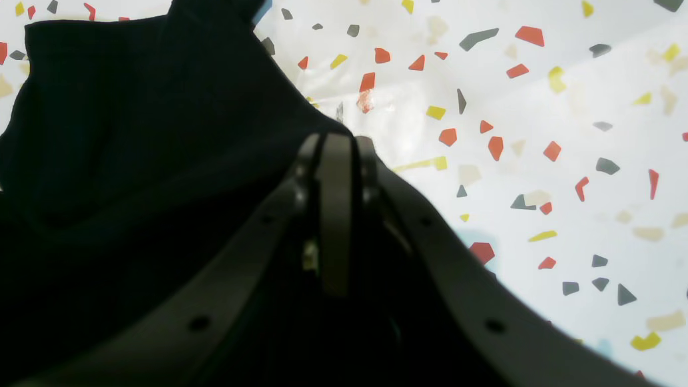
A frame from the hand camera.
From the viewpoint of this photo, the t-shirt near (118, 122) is 7.8 inches away.
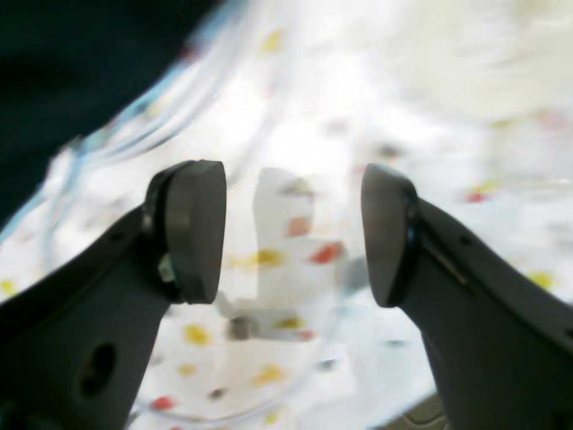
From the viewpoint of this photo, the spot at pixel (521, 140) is 4.9 inches away.
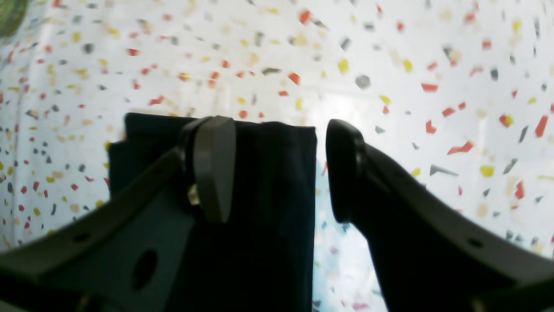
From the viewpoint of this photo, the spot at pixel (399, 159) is 8.5 inches away.
